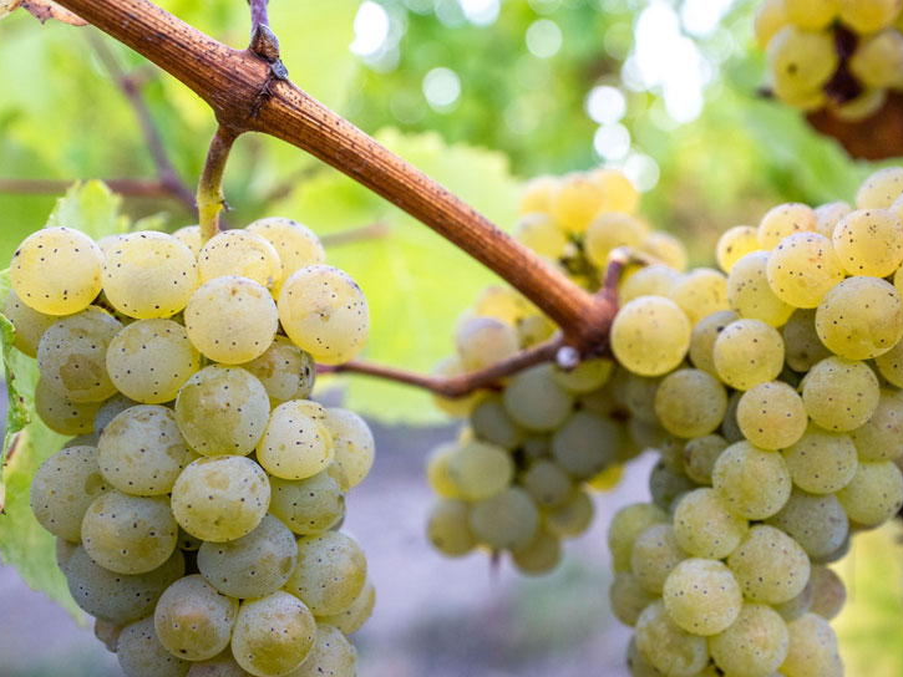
the green grape at <117, 588> major axis length (centimetres):
1.6
3D dist the shaded grape cluster at <201, 461> to the green grape at <117, 588> (centimetres):
2.2
